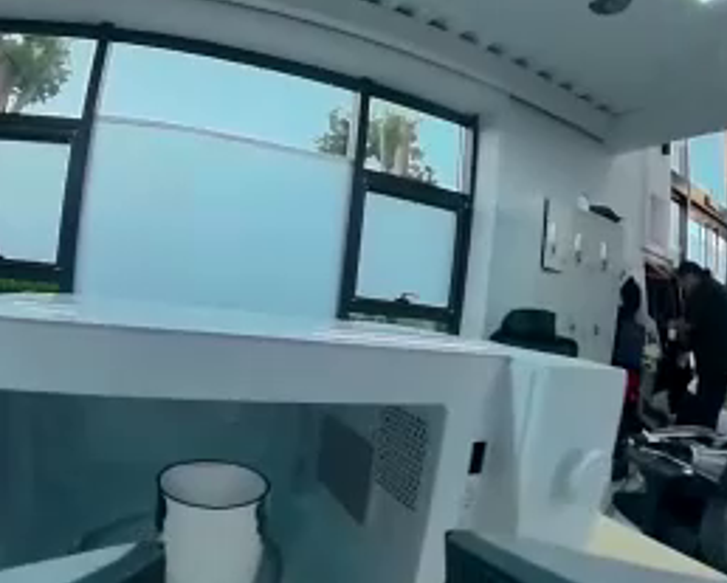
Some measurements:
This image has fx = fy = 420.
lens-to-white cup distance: 0.7 ft
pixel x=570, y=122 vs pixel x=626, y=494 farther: Pixel x=570, y=122
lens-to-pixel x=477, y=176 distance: 10.4 ft
